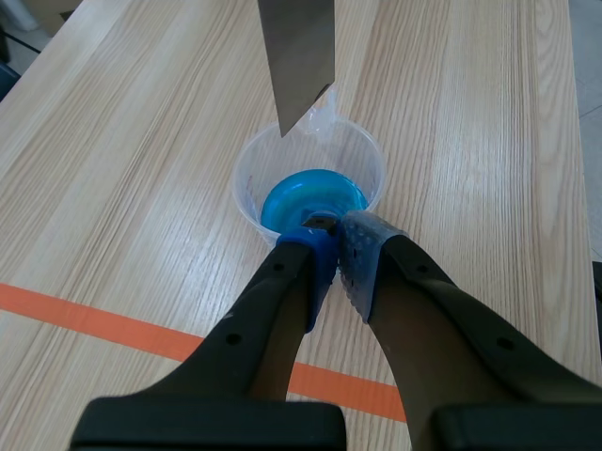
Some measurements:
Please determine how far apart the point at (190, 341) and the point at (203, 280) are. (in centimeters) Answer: Best guess: 4.7 centimeters.
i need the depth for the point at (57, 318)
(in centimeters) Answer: Around 28.6 centimeters.
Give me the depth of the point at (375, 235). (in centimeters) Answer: The depth is 10.7 centimeters.
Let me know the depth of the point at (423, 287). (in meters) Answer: Somewhere near 0.083 meters.
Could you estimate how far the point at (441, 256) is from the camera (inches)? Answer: It's 11.1 inches away.
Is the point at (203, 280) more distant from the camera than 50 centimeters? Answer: No
